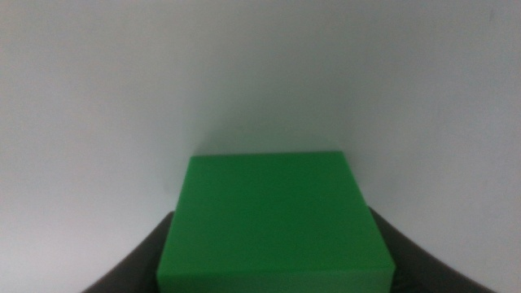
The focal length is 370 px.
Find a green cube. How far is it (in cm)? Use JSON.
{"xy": [273, 232], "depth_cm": 9.4}
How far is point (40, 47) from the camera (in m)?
0.10
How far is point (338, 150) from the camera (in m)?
0.12
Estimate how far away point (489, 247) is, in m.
0.14
